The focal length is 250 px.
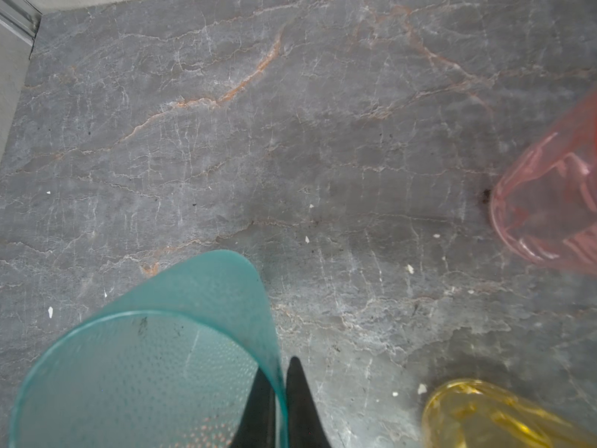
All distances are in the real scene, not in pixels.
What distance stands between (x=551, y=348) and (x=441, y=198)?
0.321 feet

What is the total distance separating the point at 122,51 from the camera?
0.862ft

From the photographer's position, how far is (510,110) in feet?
0.57

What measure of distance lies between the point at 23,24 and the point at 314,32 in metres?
0.44

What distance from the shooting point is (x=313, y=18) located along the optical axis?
216mm

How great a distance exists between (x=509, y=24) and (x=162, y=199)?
0.29m

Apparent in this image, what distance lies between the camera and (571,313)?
154 millimetres

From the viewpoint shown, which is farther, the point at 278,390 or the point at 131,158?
the point at 131,158

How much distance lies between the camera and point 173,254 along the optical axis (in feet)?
0.70

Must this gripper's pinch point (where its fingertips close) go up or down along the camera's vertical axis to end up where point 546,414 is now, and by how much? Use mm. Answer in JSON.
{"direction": "down", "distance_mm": 47}

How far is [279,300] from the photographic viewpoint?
188 millimetres

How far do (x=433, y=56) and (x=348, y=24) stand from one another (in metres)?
0.07

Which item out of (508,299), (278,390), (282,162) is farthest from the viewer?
(282,162)

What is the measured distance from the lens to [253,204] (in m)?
0.20

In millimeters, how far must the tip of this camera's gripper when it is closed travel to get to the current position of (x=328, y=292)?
92

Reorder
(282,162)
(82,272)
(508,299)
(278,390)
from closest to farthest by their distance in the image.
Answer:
(278,390)
(508,299)
(282,162)
(82,272)

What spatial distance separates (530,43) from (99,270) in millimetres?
381

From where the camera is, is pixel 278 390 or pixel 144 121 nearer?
pixel 278 390

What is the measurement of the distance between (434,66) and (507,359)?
187 mm

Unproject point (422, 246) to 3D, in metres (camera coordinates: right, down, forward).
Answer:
(0.082, 0.014, 0.174)

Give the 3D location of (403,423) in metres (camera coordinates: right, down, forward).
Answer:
(0.065, 0.117, 0.161)

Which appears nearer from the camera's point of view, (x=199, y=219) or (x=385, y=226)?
(x=385, y=226)

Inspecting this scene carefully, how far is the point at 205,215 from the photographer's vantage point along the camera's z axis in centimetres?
21.2

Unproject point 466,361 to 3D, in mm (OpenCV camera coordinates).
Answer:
(102, 78, 160)

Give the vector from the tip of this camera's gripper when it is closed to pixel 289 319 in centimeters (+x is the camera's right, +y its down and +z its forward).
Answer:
(0.0, 1.5, 9.1)

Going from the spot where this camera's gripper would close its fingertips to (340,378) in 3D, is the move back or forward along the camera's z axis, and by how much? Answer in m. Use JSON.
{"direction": "forward", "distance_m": 0.078}

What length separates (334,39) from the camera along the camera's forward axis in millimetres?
209
